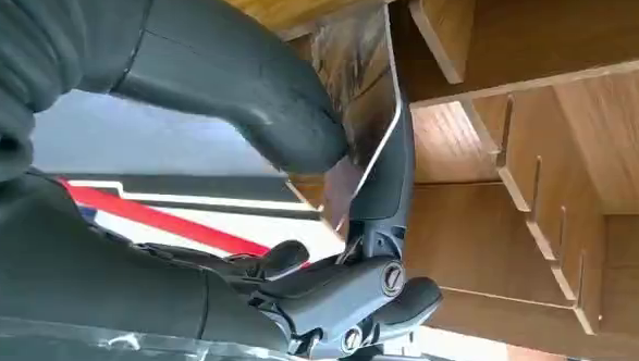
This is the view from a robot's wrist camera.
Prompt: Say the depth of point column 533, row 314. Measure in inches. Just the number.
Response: 9.8

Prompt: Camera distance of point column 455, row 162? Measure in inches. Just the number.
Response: 10.2

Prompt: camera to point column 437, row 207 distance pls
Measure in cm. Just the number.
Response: 28.0

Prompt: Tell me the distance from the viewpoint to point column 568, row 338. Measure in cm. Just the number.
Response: 23.5

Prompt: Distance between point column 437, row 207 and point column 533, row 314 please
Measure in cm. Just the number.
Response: 8.0

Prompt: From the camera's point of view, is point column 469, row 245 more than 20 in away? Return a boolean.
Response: false

